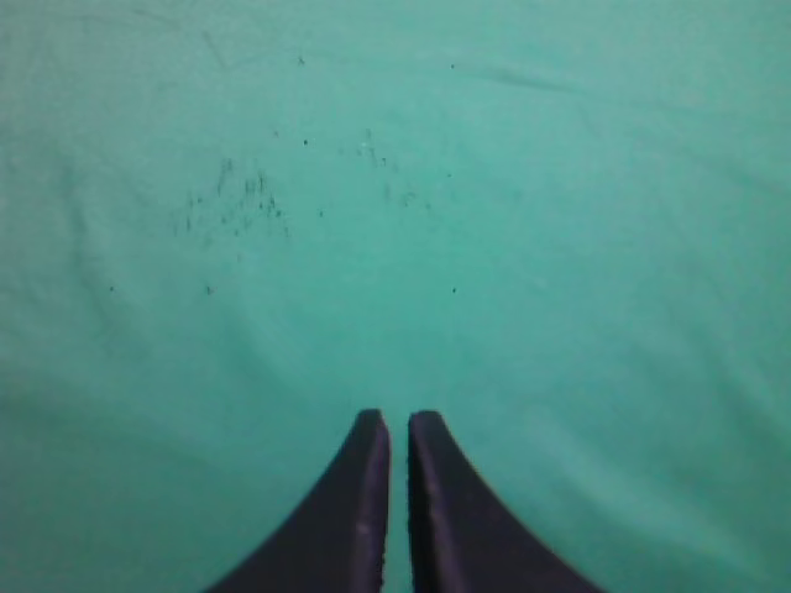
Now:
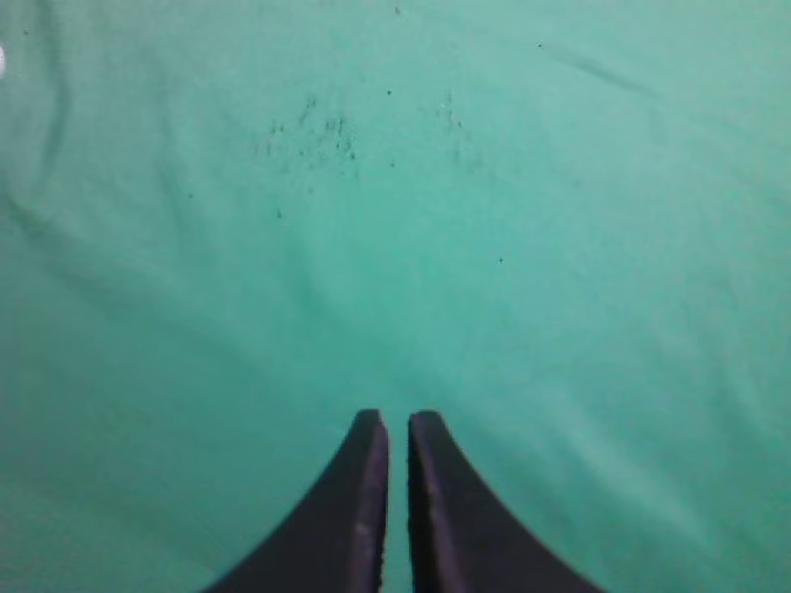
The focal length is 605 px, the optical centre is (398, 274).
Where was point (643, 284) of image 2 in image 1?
[611, 287]
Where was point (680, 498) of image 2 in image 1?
[704, 517]
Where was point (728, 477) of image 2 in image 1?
[752, 482]
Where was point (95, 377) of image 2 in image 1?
[29, 507]
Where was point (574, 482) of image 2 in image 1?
[581, 522]
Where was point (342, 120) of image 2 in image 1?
[262, 178]
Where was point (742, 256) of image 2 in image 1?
[709, 237]
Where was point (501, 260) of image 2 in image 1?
[454, 290]
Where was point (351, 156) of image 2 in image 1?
[277, 213]
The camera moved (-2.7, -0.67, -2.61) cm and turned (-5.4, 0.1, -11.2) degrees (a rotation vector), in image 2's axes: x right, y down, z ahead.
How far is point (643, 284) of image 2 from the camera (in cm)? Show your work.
Match in image 1: (611, 287)
Lens distortion: small
Corrected for the turn = (611, 287) rotated by (5.4, -0.1, 11.2) degrees = (609, 271)
Disparity in x = 609 - 643 = -34 px
Pixels from centre = 609 - 398 = 211 px
Depth = (focal length * move right - pixels from centre * move ahead) / disparity = (605 * (-2.7) - 211 * (-2.61)) / (-34) = (-1633.5 - (-550.71)) / (-34) = -1082.79 / (-34) = 31.8 cm
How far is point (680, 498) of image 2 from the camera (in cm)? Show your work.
Match in image 1: (704, 517)
Lens distortion: small
Corrected for the turn = (704, 517) rotated by (5.4, -0.1, 11.2) degrees = (646, 505)
Disparity in x = 646 - 680 = -34 px
Pixels from centre = 646 - 398 = 248 px
Depth = (focal length * move right - pixels from centre * move ahead) / disparity = (605 * (-2.7) - 248 * (-2.61)) / (-34) = (-1633.5 - (-647.28)) / (-34) = -986.22 / (-34) = 29.0 cm
